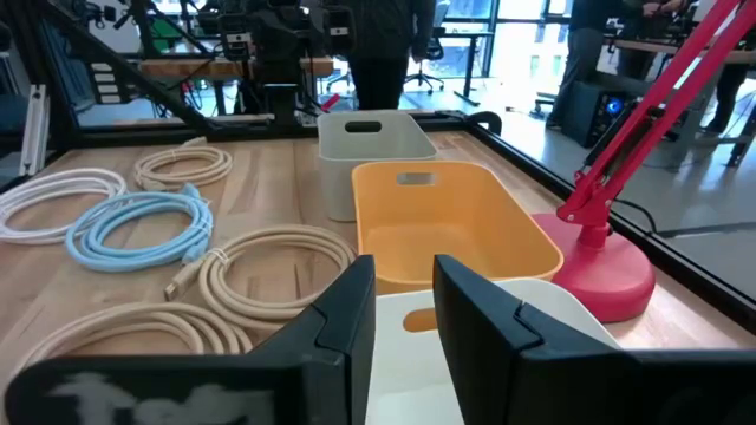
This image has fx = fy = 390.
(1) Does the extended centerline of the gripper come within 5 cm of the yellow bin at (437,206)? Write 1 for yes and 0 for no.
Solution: 0
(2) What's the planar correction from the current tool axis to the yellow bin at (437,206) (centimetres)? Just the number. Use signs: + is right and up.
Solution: 5.8, -9.0
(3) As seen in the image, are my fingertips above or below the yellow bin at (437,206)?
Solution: below
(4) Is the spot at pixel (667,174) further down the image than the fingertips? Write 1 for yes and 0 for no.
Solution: 0
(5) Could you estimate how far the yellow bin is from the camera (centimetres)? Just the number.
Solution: 43.8
